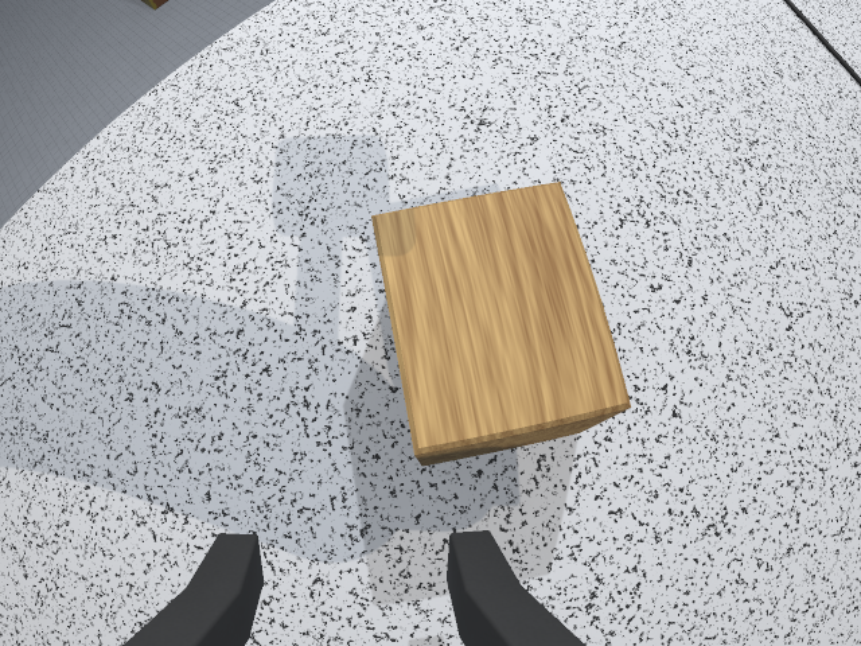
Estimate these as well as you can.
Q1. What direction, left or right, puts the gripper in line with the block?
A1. right

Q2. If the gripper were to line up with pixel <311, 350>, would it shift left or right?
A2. left

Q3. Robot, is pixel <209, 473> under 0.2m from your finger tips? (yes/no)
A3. yes

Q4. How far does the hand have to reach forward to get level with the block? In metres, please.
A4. 0.013

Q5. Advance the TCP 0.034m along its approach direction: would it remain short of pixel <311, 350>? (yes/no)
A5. yes

